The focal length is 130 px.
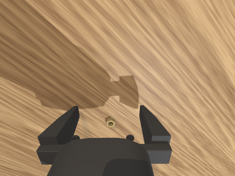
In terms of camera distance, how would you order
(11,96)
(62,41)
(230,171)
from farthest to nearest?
(230,171) > (11,96) > (62,41)

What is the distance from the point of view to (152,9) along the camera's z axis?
0.337 feet

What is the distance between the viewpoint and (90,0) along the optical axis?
98 millimetres

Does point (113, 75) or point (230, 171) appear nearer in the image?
point (113, 75)

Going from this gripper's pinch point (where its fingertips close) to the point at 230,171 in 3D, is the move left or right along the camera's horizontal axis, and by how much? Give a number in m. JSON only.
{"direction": "right", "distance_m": 0.197}

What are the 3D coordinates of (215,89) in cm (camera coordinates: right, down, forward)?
(10.7, 0.2, 13.9)

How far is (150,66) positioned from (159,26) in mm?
36

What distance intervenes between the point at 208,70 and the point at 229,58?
0.068 ft

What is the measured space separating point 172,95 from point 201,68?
0.04 meters

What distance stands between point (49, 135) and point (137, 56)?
0.313 ft

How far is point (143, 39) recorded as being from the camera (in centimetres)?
11.2

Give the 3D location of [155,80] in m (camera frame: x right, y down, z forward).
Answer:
(0.039, -0.008, 0.130)

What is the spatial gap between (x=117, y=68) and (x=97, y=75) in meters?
0.02

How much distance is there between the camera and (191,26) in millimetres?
110

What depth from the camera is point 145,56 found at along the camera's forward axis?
11.9 centimetres

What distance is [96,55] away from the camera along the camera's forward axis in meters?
0.12

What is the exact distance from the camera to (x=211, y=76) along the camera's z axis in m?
0.13

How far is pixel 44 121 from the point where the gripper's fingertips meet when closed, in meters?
0.08

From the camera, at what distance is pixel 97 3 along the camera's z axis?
99 mm

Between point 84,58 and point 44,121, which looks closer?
point 84,58

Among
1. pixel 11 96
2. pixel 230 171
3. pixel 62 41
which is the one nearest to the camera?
pixel 62 41

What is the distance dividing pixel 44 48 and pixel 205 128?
0.21 meters

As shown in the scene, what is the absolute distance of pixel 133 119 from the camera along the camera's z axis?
0.15 m

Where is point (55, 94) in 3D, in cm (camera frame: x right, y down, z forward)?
(-6.5, 0.6, 13.2)

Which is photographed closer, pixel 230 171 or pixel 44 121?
pixel 44 121

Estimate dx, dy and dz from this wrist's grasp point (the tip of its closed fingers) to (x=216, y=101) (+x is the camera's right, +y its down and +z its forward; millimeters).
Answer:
(123, -9, 11)
